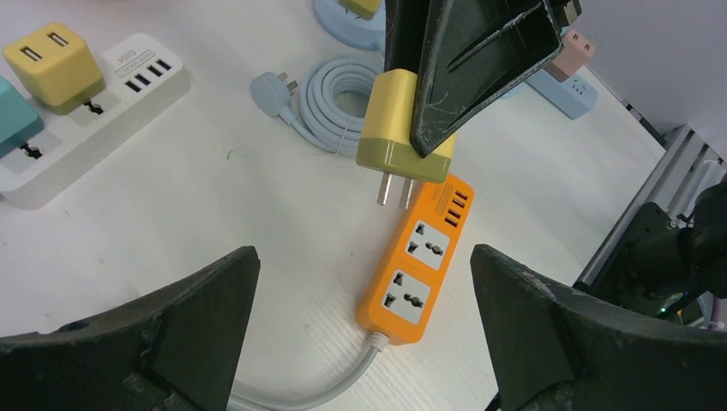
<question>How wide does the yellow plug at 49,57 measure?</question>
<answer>Probably around 0.046 m.</answer>
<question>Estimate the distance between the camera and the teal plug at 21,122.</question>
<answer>I'd say 0.234 m.</answer>
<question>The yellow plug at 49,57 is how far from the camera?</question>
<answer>Roughly 0.228 m.</answer>
